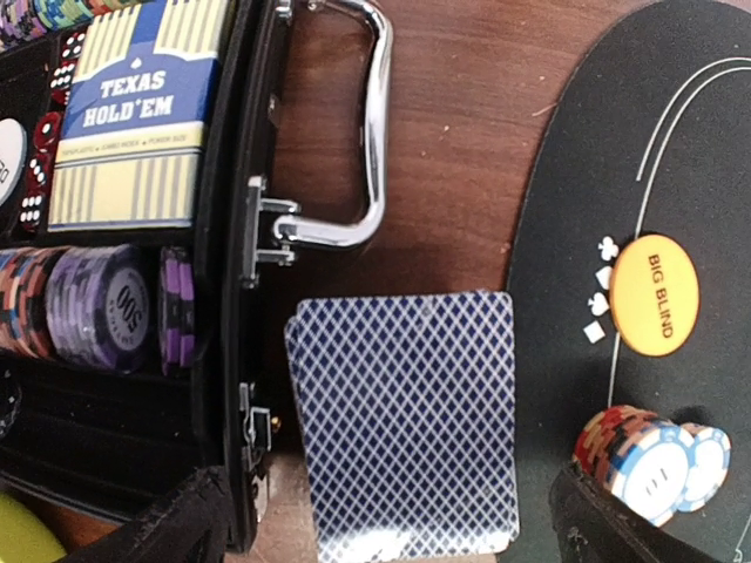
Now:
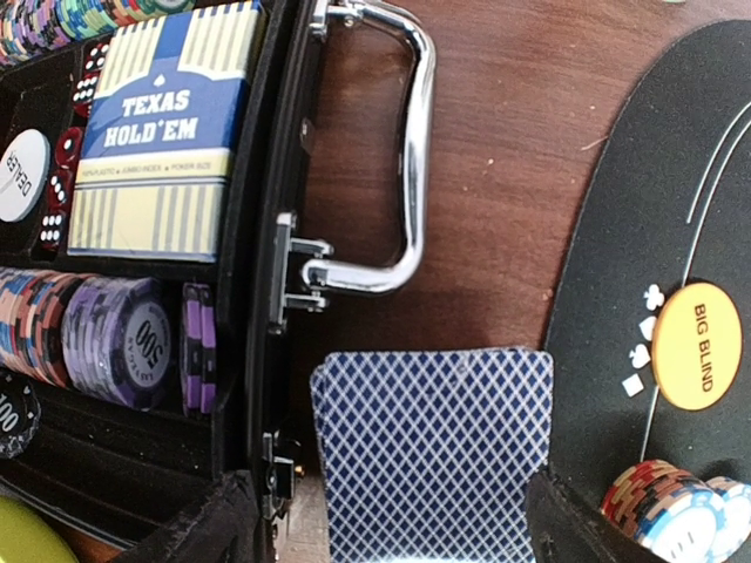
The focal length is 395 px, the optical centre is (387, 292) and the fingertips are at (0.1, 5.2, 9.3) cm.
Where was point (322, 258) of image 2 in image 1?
[291, 215]
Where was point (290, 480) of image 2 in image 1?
[267, 431]
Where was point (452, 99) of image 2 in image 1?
[409, 73]
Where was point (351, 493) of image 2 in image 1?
[328, 438]
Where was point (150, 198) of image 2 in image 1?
[129, 171]
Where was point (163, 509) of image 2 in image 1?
[146, 479]
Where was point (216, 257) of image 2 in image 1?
[192, 220]
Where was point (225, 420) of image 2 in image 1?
[204, 370]
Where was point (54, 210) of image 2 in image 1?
[34, 192]
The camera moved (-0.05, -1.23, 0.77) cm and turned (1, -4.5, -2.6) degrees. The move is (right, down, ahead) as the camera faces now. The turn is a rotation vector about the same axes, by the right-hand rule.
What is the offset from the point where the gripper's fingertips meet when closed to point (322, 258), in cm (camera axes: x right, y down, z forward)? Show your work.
Same point in image 1: (291, 215)
Lens distortion: small
Without the rotation = (291, 215) rotated by (-1, 4.5, 2.6) degrees = (327, 220)
Parallax in y = 220 - 258 = -38 px
Pixels from centre = 220 - 292 = -72 px
Depth = (focal length × move down - pixels from centre × move ahead) / parallax = (395 × (-1.23) - (-72) × 0.77) / (-38) = (-485.85 - (-55.44)) / (-38) = -430.41 / (-38) = 11.3 cm
Right of the camera = (x - centre x) × depth / focal length = (322 - 387) × 11.3 / 395 = -1.9 cm
Down from the camera = (y - centre y) × depth / focal length = (258 - 292) × 11.3 / 395 = -1.0 cm
From the fingertips = (right, down, depth) - fingertips = (-1.9, -1.0, 11.3) - (0.1, 5.2, 9.3) = (-2.0, -6.2, 2.0) cm
Between the fingers? no
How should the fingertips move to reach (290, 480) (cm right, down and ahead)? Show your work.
Same point in image 1: (267, 431)
Lens distortion: too large to triangulate
Estimated depth ≈ 9.9 cm
Right of the camera ≈ -2.7 cm
Down from the camera ≈ 5.2 cm
From the fingertips = (right, down, depth) - fingertips = (-2.7, 5.2, 9.9) - (0.1, 5.2, 9.3) = (-2.8, 0.0, 0.6) cm
Between the fingers? maybe
